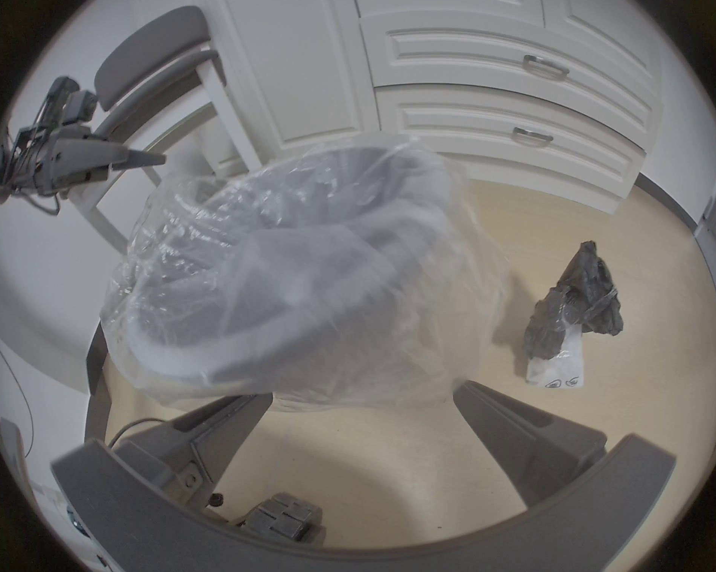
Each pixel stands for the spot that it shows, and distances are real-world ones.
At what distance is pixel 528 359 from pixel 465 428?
0.422ft

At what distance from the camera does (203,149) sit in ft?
1.982

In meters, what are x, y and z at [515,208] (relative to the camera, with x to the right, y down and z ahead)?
(0.403, -0.199, 0.395)

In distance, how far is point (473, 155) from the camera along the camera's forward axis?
41.9 centimetres

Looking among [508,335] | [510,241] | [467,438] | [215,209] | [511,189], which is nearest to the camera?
[215,209]

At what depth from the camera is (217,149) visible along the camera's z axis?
0.604m

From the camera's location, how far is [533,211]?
1.240 feet

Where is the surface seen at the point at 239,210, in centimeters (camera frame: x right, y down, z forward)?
(-12.0, -7.6, 17.2)

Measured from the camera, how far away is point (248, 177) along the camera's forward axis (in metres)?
0.167

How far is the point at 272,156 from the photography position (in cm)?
60.1

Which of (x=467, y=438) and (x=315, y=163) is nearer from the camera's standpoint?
(x=315, y=163)

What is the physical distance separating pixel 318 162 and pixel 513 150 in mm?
534

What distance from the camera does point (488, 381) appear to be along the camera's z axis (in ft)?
0.749

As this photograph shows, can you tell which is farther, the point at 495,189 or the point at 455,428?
the point at 495,189

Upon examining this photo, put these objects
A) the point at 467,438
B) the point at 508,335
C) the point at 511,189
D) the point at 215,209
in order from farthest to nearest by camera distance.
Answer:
the point at 511,189 > the point at 508,335 > the point at 467,438 > the point at 215,209

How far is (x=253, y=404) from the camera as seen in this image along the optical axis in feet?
0.225

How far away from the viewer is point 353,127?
46.1 centimetres

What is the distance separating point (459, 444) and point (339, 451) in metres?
0.163

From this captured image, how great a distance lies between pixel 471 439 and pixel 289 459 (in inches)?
10.21

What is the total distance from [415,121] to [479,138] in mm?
170

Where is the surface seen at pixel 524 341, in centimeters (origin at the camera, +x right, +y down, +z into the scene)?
(20.1, 6.7, 18.7)

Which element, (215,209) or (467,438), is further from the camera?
(467,438)

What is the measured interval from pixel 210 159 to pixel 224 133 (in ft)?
0.640
